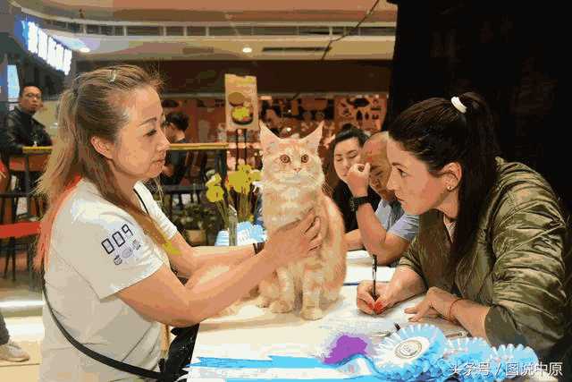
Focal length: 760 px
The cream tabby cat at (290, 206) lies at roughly 1.70 m from the camera.
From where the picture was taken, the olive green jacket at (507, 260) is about 1.51 m away.
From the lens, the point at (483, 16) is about 2.44 m away.
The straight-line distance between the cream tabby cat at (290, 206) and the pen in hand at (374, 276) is 0.30 m.
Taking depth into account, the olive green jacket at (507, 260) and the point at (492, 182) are 0.19 m apart.
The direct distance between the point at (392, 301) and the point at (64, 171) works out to 0.81 m.
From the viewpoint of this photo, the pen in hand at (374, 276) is 1.83 m away.
